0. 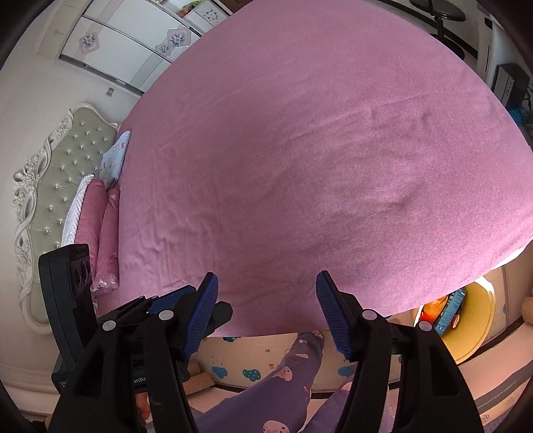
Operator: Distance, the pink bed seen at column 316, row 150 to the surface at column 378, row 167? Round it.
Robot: About 12 centimetres
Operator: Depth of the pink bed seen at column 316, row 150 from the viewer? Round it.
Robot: About 36 centimetres
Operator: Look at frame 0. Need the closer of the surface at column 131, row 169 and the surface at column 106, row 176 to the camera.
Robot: The surface at column 131, row 169
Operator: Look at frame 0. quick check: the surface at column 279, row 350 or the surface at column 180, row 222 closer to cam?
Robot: The surface at column 180, row 222
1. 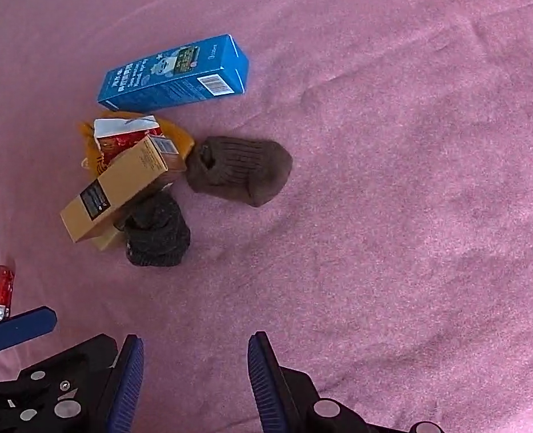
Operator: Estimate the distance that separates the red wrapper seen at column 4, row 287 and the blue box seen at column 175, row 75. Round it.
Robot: About 40 centimetres
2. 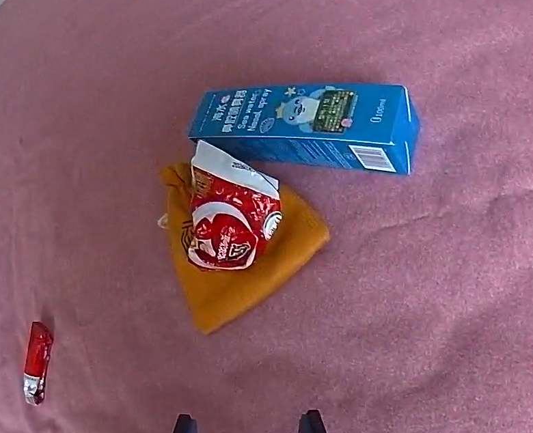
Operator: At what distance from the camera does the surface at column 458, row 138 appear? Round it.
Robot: About 26 centimetres
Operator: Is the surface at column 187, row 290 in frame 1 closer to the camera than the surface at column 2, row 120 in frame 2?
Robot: Yes
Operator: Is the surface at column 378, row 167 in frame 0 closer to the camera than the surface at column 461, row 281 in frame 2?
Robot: No
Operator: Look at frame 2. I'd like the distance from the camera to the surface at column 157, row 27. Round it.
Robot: About 50 centimetres
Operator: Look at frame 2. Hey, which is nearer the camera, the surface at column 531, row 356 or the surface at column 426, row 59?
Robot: The surface at column 531, row 356
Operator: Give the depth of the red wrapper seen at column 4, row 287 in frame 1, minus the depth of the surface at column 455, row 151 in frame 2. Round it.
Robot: 14 centimetres
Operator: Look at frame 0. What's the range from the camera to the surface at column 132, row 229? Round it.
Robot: About 81 centimetres
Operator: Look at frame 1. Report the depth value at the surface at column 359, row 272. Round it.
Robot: About 25 centimetres
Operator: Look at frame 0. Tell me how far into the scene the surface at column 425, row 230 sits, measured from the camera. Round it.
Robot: About 23 centimetres
